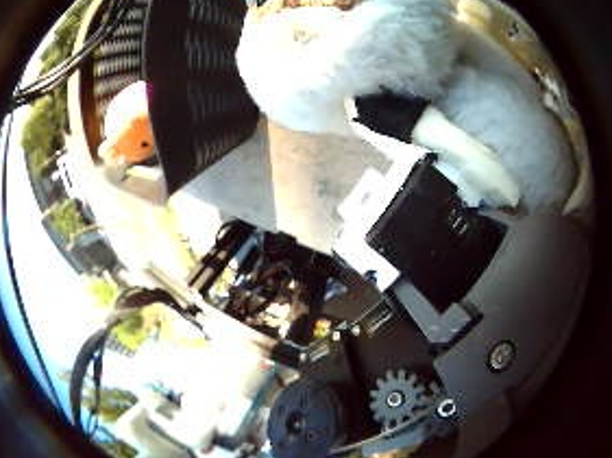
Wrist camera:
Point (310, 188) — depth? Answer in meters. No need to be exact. 0.23 m
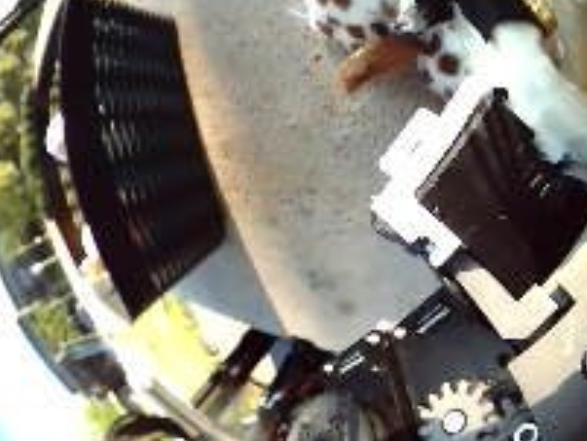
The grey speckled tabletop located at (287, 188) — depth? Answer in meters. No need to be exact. 0.21 m
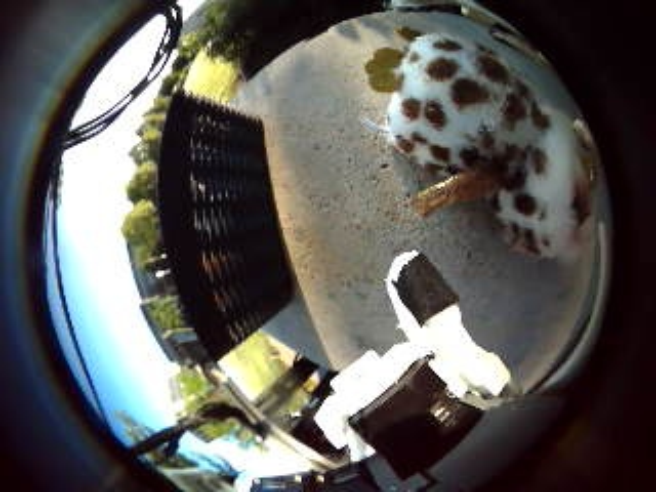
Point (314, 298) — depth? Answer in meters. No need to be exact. 0.21 m
